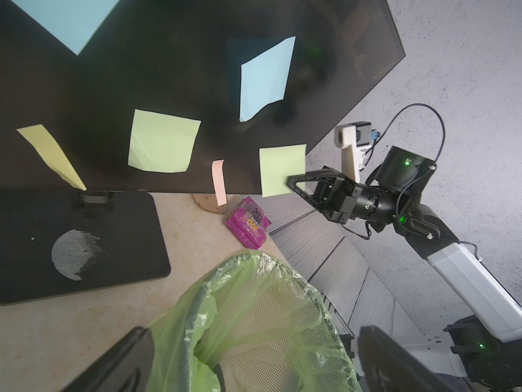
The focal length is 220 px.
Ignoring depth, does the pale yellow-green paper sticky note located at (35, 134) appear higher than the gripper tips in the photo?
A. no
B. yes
B. yes
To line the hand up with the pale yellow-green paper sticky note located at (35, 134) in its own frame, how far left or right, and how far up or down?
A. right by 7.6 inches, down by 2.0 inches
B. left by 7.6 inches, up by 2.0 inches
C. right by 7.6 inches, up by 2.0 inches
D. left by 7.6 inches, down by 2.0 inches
B. left by 7.6 inches, up by 2.0 inches
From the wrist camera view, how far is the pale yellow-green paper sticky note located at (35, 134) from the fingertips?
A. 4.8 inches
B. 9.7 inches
B. 9.7 inches
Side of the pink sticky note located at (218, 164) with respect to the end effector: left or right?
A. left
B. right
A. left
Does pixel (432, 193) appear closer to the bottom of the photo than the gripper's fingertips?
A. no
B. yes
A. no
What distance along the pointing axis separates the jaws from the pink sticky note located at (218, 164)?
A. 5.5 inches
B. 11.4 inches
B. 11.4 inches
